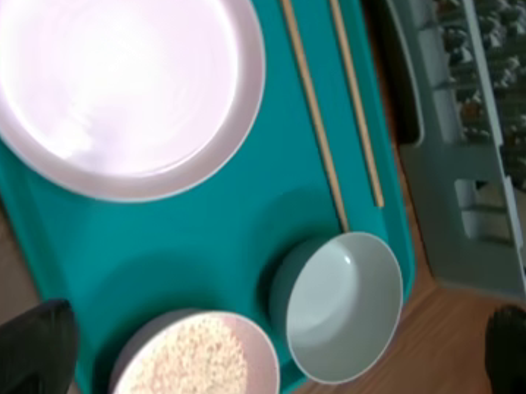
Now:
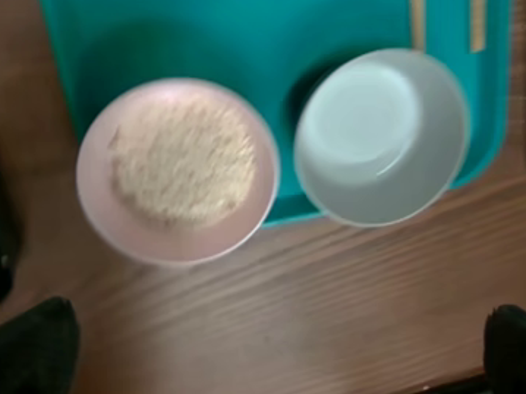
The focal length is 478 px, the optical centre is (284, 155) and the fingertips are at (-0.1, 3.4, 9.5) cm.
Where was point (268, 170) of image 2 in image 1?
[267, 362]
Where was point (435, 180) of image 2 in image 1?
[387, 322]
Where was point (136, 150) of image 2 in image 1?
[138, 386]
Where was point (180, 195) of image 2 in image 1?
out of view
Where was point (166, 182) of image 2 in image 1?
out of view
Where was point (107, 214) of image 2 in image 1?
out of view
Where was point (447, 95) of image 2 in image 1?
[384, 255]
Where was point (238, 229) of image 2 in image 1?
out of view
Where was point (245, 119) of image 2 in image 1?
[227, 322]
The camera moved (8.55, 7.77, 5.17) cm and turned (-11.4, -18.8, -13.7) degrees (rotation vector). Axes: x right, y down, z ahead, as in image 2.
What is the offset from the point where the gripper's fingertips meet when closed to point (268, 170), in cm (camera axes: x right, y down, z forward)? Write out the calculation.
Same point in image 1: (267, 362)
Lens distortion: small
With the camera's turn undone = (267, 362) rotated by (11.4, 18.8, 13.7) degrees = (386, 270)
Disparity in x = 386 - 268 = 118 px
Pixels from centre = 386 - 284 = 102 px
Depth = (focal length * move right - pixels from centre * move ahead) / disparity = (478 * 8.55 - 102 * 5.17) / 118 = (4086.9 - 527.34) / 118 = 3559.56 / 118 = 30.2 cm
Right of the camera = (x - centre x) * depth / focal length = (268 - 284) * 30.2 / 478 = -1.0 cm
Down from the camera = (y - centre y) * depth / focal length = (170 - 155) * 30.2 / 478 = 0.9 cm
Offset = (right, down, depth) - fingertips = (-1.0, 0.9, 30.2) - (-0.1, 3.4, 9.5) = (-0.9, -2.5, 20.7) cm
Between the fingers? no
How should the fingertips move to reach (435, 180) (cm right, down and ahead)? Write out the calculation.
Same point in image 1: (387, 322)
Lens distortion: small
With the camera's turn undone = (387, 322) rotated by (11.4, 18.8, 13.7) degrees = (521, 274)
Disparity in y = 274 - 180 = 94 px
Pixels from centre = 274 - 155 = 119 px
Depth = (focal length * move down - pixels from centre * move ahead) / disparity = (478 * 7.77 - 119 * 5.17) / 94 = (3714.06 - 615.23) / 94 = 3098.83 / 94 = 33.0 cm
Right of the camera = (x - centre x) * depth / focal length = (435 - 284) * 33.0 / 478 = 10.4 cm
Down from the camera = (y - centre y) * depth / focal length = (180 - 155) * 33.0 / 478 = 1.7 cm
Offset = (right, down, depth) - fingertips = (10.4, 1.7, 33.0) - (-0.1, 3.4, 9.5) = (10.5, -1.7, 23.5) cm
Between the fingers? no
